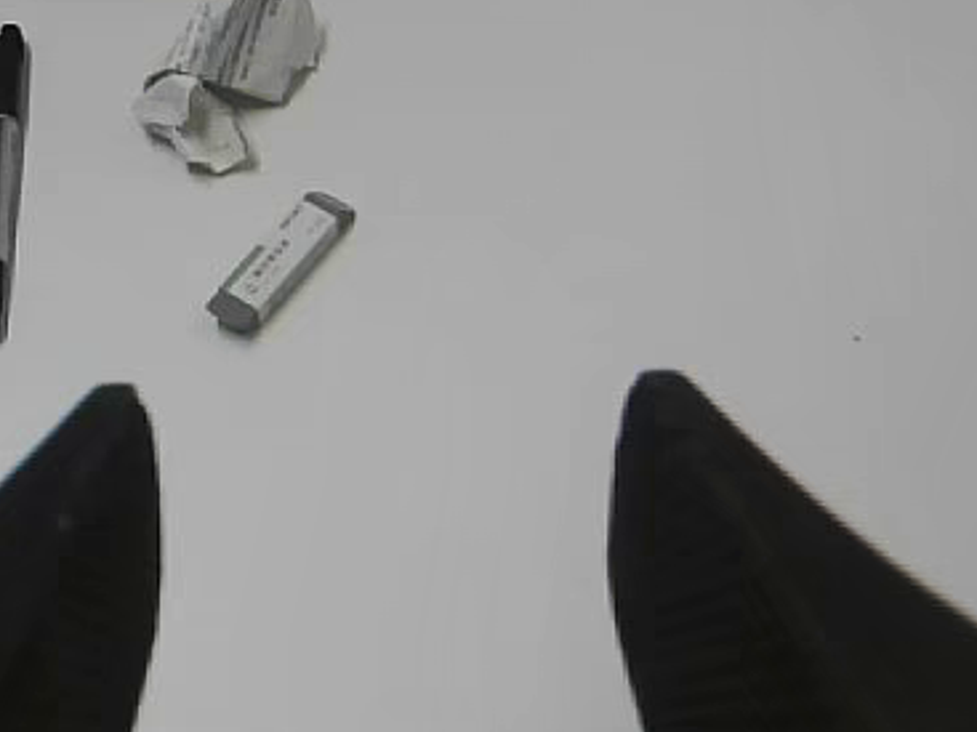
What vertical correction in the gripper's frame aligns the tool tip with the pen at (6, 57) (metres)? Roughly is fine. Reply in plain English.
It's 0.07 meters down.

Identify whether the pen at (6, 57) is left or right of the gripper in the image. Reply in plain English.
For the pen at (6, 57), it's left.

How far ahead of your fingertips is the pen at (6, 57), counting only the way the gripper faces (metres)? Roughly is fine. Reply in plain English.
Still 0.36 meters.

